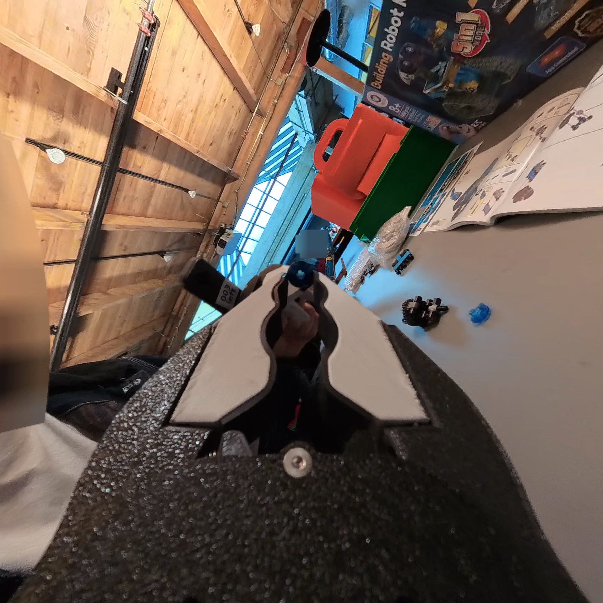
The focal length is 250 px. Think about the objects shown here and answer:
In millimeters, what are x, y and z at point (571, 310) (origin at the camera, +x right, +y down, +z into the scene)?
(142, 5, 133)

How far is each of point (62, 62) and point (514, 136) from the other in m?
3.312

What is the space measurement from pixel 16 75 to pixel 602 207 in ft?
10.773

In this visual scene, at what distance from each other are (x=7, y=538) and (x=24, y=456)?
7.2 cm

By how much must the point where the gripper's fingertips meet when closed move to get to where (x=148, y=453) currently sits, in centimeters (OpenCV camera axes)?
(-3.3, 4.9, -9.6)

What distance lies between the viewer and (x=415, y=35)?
327 mm

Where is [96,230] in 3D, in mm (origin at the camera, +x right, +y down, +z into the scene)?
(-2170, -745, 2675)

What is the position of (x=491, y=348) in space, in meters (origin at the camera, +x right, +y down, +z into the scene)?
(0.126, 0.031, 0.168)

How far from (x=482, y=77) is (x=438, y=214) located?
0.180 m

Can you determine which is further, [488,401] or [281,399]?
[281,399]

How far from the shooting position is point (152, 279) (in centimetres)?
484.9

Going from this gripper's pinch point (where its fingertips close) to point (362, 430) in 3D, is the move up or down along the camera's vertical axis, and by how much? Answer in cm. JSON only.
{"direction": "down", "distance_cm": 4.6}

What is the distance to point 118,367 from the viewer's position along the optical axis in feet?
1.214

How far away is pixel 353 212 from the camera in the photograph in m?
0.843

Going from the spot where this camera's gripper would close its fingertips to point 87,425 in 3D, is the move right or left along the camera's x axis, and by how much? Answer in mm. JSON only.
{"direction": "left", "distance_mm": 253}

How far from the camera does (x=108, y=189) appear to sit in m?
2.543

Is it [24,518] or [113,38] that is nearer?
[24,518]

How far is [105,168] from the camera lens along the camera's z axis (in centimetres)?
243.9

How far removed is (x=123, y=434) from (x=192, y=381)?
0.062ft

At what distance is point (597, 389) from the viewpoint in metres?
0.106

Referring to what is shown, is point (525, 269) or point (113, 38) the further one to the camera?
point (113, 38)

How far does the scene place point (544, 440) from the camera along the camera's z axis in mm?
113

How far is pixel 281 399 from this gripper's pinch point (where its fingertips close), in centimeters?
29.5

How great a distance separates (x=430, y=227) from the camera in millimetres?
406

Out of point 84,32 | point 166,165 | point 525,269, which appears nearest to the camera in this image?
point 525,269

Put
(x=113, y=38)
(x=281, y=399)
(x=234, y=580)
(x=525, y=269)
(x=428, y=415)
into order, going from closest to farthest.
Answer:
(x=234, y=580)
(x=428, y=415)
(x=525, y=269)
(x=281, y=399)
(x=113, y=38)

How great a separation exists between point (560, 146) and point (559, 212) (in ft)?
0.213
